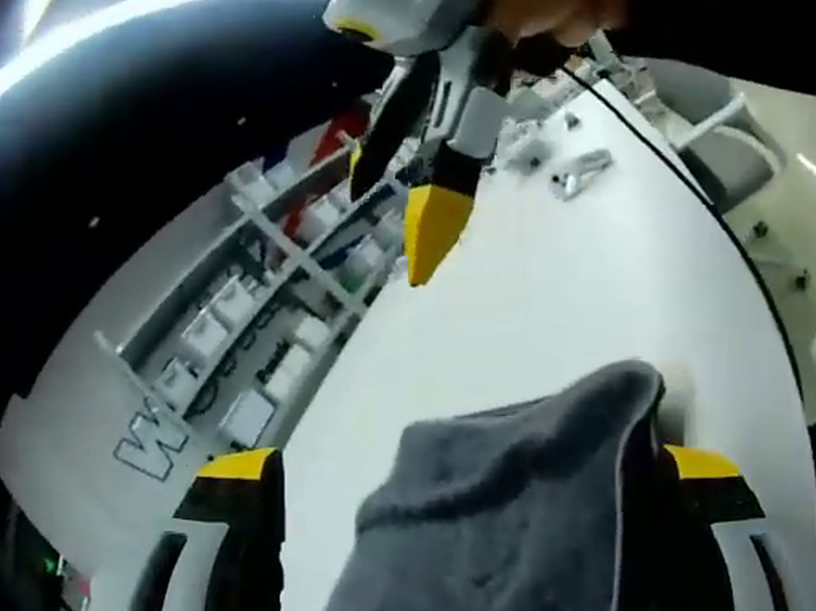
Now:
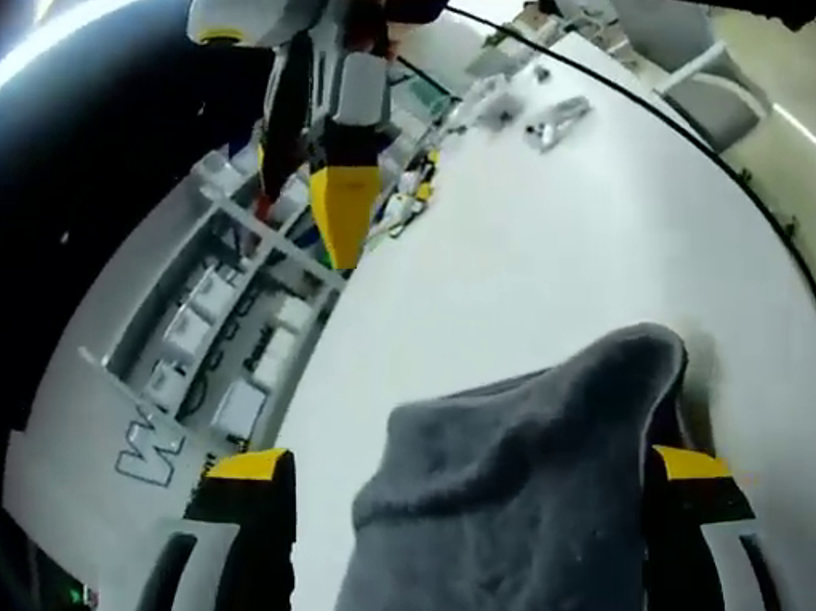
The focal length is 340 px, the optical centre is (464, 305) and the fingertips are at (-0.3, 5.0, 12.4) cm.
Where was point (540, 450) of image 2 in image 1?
[535, 464]
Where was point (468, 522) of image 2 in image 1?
[466, 525]
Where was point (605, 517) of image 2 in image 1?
[586, 523]
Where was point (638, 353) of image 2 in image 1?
[621, 385]
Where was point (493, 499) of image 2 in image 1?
[493, 504]
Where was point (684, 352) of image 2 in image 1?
[660, 385]
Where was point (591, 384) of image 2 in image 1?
[581, 410]
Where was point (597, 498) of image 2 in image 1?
[581, 507]
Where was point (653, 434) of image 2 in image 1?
[628, 451]
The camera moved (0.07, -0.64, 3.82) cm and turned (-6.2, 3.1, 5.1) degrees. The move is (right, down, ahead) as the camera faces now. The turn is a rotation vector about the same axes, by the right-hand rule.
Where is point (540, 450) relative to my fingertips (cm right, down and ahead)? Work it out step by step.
Match in image 1: (535, 464)
Lens distortion: too large to triangulate
Depth by eye ≈ 19.4 cm
Right of the camera ≈ 4.7 cm
Down from the camera ≈ 9.0 cm
Offset = (right, down, depth) − fingertips = (4.7, 9.0, 19.4) − (-0.3, 5.0, 12.4) = (5.0, 4.0, 7.0) cm
Between the fingers? no
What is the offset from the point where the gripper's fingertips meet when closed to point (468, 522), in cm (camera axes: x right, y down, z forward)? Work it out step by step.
Match in image 1: (466, 525)
Lens distortion: too large to triangulate
Depth by eye ≈ 20.8 cm
Right of the camera ≈ 0.2 cm
Down from the camera ≈ 15.6 cm
Offset = (right, down, depth) − fingertips = (0.2, 15.6, 20.8) − (-0.3, 5.0, 12.4) = (0.5, 10.6, 8.4) cm
Between the fingers? no
